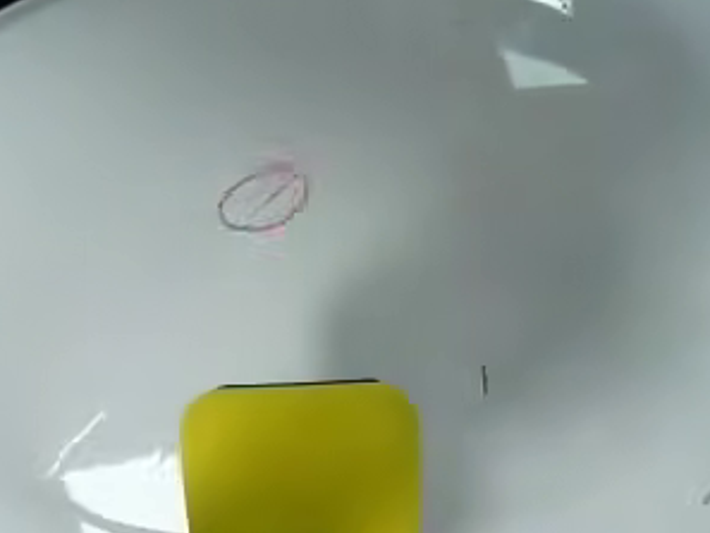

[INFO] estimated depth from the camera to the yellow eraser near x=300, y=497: 0.088 m
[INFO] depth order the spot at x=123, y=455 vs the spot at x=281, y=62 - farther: The spot at x=281, y=62
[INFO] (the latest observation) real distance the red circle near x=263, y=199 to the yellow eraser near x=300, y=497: 0.124 m
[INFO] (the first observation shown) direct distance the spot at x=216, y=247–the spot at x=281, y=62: 0.082 m
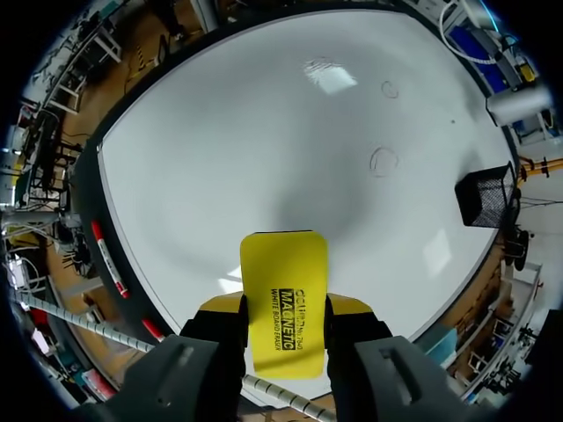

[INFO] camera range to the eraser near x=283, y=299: 0.093 m
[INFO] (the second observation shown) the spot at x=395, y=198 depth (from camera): 0.193 m
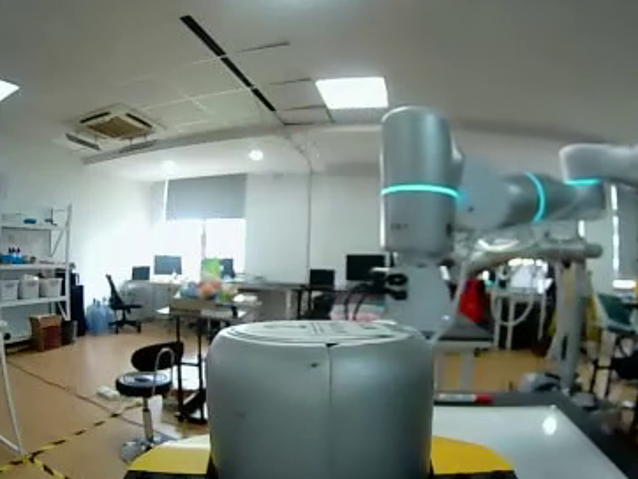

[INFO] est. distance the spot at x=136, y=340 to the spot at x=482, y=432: 4.587 m
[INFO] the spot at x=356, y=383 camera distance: 0.067 m
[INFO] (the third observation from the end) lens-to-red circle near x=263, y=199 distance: 0.188 m
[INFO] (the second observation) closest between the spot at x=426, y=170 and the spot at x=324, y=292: The spot at x=324, y=292
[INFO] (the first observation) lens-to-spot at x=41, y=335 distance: 0.175 m
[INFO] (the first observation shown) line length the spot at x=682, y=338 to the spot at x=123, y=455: 0.243 m
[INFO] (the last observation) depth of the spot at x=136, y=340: 4.199 m
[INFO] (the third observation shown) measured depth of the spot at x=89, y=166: 4.595 m
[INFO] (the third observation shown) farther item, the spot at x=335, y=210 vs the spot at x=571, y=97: The spot at x=335, y=210
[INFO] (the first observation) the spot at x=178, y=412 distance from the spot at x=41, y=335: 0.067 m
